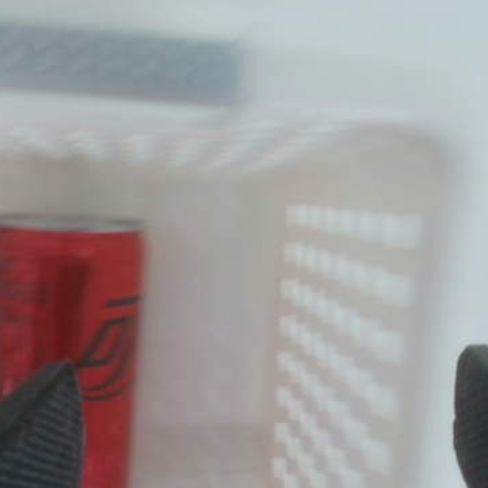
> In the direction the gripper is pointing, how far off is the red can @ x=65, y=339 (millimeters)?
Approximately 87 mm.
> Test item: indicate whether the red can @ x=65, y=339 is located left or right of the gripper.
Left.
